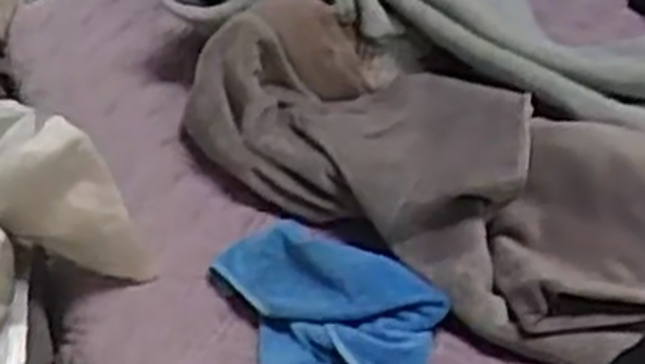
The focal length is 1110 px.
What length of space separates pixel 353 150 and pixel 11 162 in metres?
0.225

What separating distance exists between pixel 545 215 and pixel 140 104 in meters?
0.347

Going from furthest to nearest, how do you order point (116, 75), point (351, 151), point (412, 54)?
point (116, 75)
point (412, 54)
point (351, 151)

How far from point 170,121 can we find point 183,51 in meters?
0.095

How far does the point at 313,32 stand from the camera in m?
0.812

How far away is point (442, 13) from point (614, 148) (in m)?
0.162

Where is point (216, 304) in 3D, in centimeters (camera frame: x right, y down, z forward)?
(-6.9, 7.9, 71.6)

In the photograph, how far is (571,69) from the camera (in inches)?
33.44

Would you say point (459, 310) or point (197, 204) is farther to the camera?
point (197, 204)

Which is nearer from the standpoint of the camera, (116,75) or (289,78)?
(289,78)

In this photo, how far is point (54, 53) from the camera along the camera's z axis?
0.933 m

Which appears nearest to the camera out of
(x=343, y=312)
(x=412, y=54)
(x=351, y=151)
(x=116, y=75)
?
(x=343, y=312)

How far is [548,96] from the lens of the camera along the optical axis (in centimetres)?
81.8

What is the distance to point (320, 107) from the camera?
0.800m

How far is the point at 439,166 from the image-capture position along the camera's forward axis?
703 millimetres

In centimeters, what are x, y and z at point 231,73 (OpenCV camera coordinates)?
(-6.3, -7.5, 77.2)

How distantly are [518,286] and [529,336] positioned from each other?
31mm

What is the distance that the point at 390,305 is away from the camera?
680 millimetres

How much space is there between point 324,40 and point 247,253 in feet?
0.610

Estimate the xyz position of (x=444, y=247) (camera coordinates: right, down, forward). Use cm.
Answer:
(7.6, 4.1, 70.1)

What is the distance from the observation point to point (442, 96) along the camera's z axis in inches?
30.18

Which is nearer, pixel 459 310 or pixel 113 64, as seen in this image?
pixel 459 310

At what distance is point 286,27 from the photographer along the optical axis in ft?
2.635
